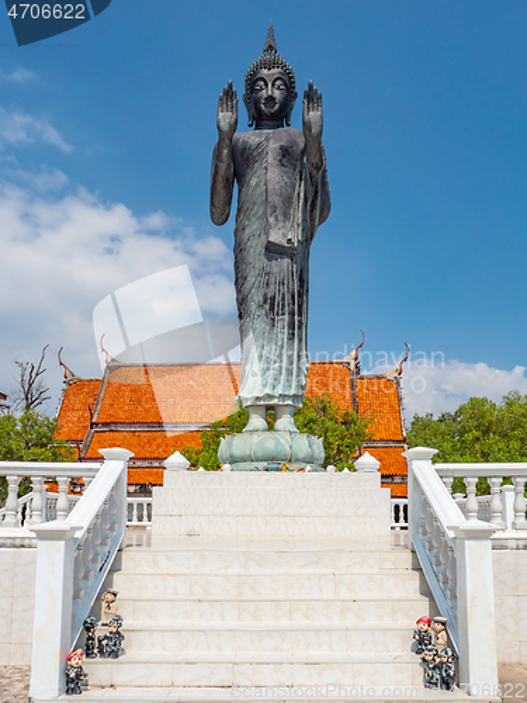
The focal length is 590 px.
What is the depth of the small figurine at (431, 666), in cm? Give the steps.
Edges: (428, 645), (434, 688)
Physical span ≈ 31.6 cm
Apparent span = √((434 − 428)² + (688 − 645)²) = 43 px
Depth = focal length × physical span ÷ apparent span = 590 × 31.6 ÷ 43 = 433.6 cm
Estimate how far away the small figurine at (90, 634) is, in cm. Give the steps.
Edges: (90, 616), (90, 657)
Physical span ≈ 31.5 cm
Apparent span = 657 − 616 = 41 px
Depth = focal length × physical span ÷ apparent span = 590 × 31.5 ÷ 41 = 453.3 cm
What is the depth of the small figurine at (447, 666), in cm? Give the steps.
Edges: (446, 646), (448, 690)
Physical span ≈ 31.8 cm
Apparent span = √((448 − 446)² + (690 − 646)²) = 44 px
Depth = focal length × physical span ÷ apparent span = 590 × 31.8 ÷ 44 = 426.4 cm
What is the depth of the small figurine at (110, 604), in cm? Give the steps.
Edges: (110, 588), (106, 625)
Physical span ≈ 29.5 cm
Apparent span = √((110 − 106)² + (625 − 588)²) = 37 px
Depth = focal length × physical span ÷ apparent span = 590 × 29.5 ÷ 37 = 470.4 cm
